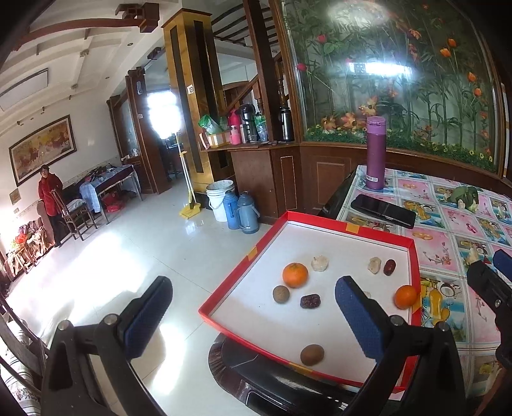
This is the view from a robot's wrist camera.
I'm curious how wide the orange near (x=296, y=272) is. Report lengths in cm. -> 3.5cm
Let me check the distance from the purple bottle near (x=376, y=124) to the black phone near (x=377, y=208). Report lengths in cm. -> 24.8cm
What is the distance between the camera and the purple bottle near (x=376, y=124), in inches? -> 16.9in
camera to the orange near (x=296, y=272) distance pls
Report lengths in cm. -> 25.1cm
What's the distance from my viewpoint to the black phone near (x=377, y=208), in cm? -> 40.4cm
